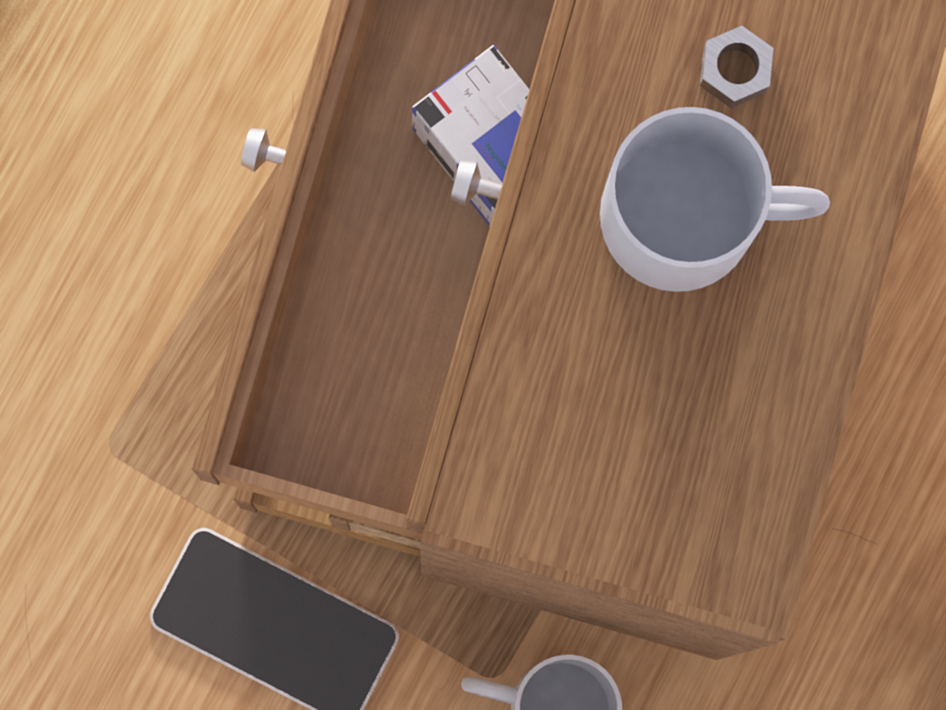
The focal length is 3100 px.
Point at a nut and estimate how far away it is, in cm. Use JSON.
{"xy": [746, 46], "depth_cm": 177.9}
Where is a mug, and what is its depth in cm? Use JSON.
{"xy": [692, 199], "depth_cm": 177.9}
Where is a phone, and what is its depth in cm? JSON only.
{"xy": [273, 625], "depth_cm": 211.5}
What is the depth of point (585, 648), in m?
2.125
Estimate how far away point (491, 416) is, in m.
1.766
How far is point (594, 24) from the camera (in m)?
1.795
